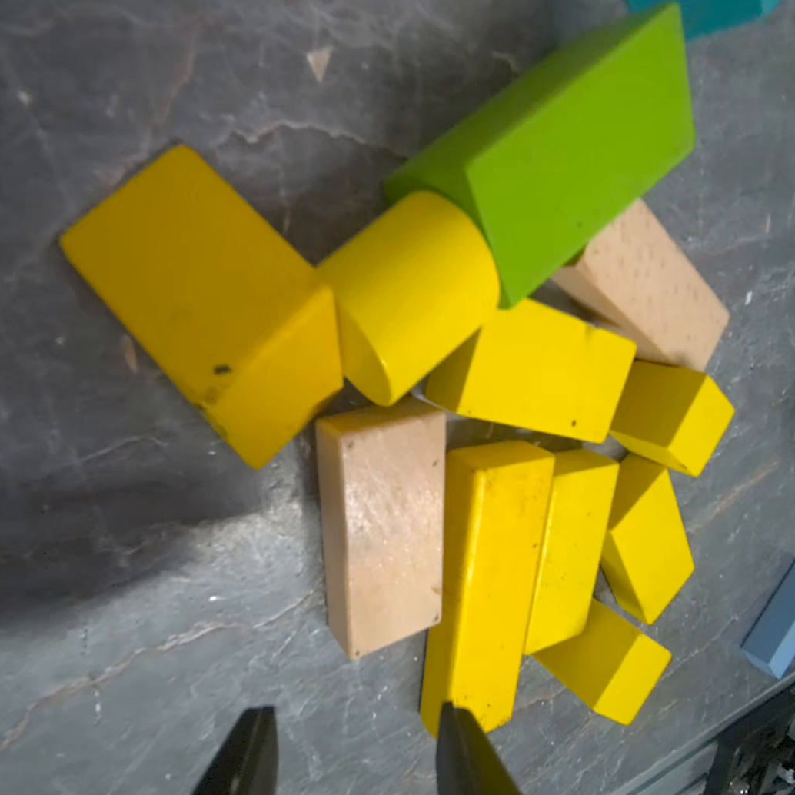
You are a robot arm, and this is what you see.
(1) To correct an aim that landed on the tan block @ (634,280) when the yellow brick @ (199,277) was the target, which way in the image should it move, left or right?
Solution: Left
(2) In top-left-origin pixel coordinates, would checking whether the y of the yellow brick @ (199,277) is below the y of the green block @ (583,132) numerically return true?
Solution: No
(3) If this image were projected onto a thin screen and watched from behind the screen, would the green block @ (583,132) appear to the right or left of the yellow brick @ (199,277)?
Solution: Left
(4) If someone blew on the green block @ (583,132) from the side facing the middle of the photo, which way would it drift in the image, right or left?
Solution: Right
(5) In a depth image where larger numbers mean farther from the camera, which would have the larger value, the yellow brick @ (199,277) or the tan block @ (634,280)?
Solution: The tan block
(6) Treating the picture as a map oriented with north at the top, which is further south: the rounded yellow block @ (414,277) or the green block @ (583,132)?
Solution: The rounded yellow block
